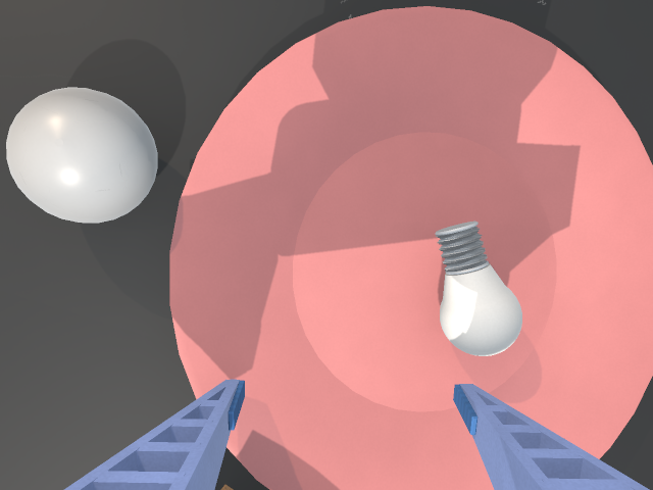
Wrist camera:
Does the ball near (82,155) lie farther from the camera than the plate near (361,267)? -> no
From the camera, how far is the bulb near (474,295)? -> roughly 157 millimeters
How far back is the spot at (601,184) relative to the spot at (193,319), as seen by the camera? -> roughly 33 millimeters
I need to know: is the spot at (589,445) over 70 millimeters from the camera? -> yes
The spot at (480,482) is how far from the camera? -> roughly 175 millimeters
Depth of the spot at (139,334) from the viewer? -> roughly 165 millimeters
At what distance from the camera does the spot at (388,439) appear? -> roughly 174 millimeters
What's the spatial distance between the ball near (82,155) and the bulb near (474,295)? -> roughly 134 millimeters
